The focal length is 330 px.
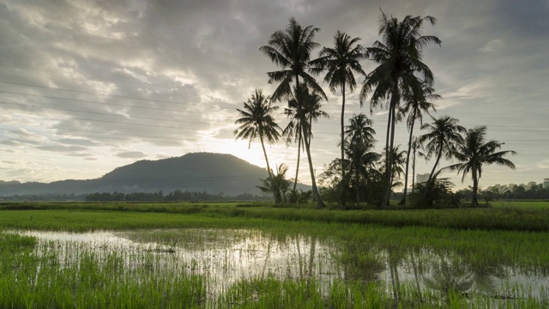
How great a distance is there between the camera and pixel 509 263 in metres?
7.42

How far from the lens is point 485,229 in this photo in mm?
12438

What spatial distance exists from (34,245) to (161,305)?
25.4ft

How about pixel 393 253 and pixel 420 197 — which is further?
pixel 420 197

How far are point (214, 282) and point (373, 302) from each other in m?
2.81

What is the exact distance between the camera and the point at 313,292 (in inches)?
197

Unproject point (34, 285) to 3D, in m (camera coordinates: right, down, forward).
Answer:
(-3.96, 2.16, 5.42)

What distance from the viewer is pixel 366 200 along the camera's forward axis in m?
26.5

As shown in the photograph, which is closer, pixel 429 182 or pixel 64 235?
pixel 64 235

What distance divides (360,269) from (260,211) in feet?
47.0

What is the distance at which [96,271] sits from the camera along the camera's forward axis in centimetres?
639

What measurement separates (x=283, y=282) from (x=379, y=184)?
22.4 meters

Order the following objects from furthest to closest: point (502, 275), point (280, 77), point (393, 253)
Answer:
point (280, 77) > point (393, 253) > point (502, 275)

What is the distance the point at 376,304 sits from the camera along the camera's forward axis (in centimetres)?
448

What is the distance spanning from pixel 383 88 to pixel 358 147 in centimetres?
452

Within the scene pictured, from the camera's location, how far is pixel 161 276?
246 inches

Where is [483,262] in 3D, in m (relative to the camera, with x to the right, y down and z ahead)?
(4.72, 2.43, 7.41)

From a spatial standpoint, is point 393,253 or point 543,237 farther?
point 543,237

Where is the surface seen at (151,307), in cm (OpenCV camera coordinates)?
(-167, 208, 446)

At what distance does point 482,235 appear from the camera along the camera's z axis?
1110 cm

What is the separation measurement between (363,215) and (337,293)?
1158cm

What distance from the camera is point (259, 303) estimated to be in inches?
175

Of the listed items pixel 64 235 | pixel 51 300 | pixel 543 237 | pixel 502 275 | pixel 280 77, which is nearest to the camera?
pixel 51 300
